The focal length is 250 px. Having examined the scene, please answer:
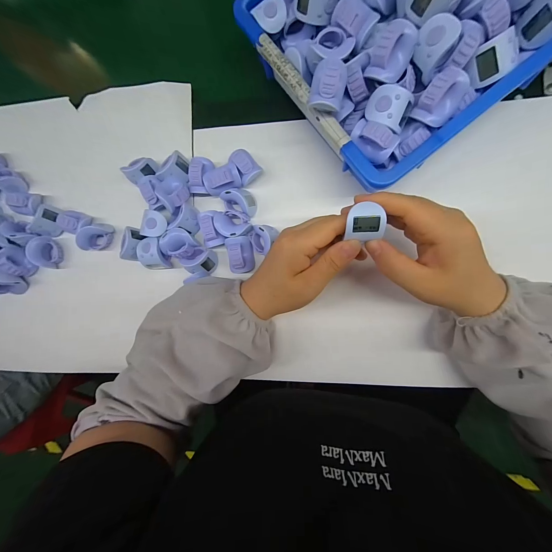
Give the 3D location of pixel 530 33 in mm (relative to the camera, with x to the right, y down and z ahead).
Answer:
(215, -205, 210)

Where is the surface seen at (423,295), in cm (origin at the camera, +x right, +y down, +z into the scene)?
(11.7, 1.5, 19.7)

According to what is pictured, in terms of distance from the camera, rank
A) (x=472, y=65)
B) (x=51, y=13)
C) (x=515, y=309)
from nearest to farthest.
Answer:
(x=515, y=309), (x=472, y=65), (x=51, y=13)

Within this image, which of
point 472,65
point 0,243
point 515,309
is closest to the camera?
point 515,309

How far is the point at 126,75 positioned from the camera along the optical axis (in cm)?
138.6

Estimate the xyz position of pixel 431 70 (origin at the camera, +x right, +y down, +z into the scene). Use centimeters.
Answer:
(13.0, -17.1, 20.7)

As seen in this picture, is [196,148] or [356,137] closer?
[356,137]

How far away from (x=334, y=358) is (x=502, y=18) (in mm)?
334

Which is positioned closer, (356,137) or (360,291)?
(356,137)

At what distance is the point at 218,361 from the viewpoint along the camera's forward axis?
0.767ft

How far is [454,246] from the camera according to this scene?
181 mm

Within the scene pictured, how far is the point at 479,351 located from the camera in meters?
0.21

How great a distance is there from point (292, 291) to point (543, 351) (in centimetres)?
18.6

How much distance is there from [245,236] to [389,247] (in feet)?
0.51

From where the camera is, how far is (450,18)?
19.1 centimetres

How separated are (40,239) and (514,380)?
53.1 cm

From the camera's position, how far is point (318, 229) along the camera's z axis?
0.21 metres

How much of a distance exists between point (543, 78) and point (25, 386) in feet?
3.27

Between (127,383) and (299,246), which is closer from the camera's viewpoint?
(299,246)

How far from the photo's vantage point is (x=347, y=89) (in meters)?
0.23

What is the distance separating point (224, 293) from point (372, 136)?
0.20m

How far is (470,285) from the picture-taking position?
0.613 feet

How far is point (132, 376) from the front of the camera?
0.805 ft
